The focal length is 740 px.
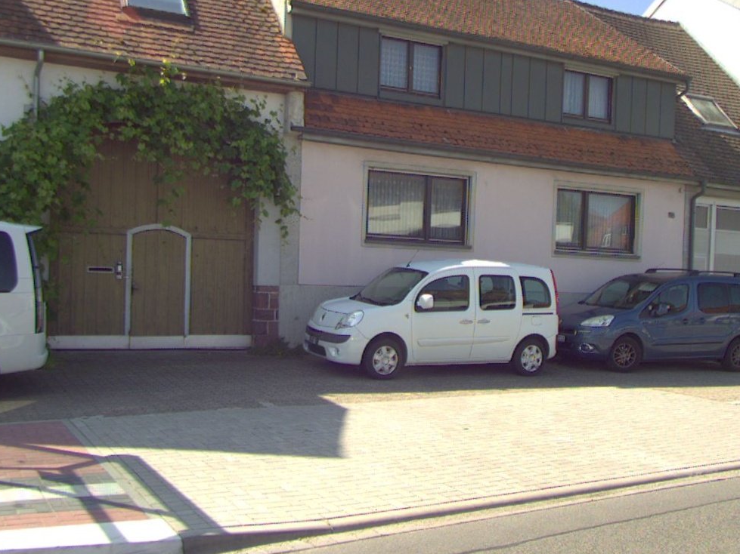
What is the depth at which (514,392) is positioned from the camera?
401 inches

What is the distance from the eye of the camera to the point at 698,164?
17119mm

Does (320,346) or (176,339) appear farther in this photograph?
(176,339)

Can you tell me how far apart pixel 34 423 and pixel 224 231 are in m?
6.24

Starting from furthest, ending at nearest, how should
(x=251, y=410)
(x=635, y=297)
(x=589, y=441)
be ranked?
(x=635, y=297)
(x=251, y=410)
(x=589, y=441)

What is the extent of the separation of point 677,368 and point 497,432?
6.97 meters

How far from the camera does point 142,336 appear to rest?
12.3 m

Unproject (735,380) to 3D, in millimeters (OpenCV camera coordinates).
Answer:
(6008, 1645, 12440)

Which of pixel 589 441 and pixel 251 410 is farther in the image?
pixel 251 410

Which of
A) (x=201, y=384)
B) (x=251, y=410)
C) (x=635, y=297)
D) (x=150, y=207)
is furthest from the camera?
(x=635, y=297)

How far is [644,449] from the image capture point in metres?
7.22

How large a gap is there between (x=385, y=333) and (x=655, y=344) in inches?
220

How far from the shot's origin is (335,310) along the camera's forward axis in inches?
440

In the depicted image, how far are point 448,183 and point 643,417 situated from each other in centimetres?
720

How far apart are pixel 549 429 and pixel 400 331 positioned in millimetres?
3624

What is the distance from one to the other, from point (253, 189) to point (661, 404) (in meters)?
6.84

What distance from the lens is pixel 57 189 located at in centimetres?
1160

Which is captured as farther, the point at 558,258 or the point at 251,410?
the point at 558,258

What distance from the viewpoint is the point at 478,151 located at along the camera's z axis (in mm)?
14406

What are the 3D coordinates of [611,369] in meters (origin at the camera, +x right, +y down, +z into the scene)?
(4.18, 1.55, 13.02)

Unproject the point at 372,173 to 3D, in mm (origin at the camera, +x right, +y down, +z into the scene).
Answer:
(33, -1897, 14246)

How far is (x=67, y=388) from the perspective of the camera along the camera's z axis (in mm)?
8758

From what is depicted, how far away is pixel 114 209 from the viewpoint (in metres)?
12.1
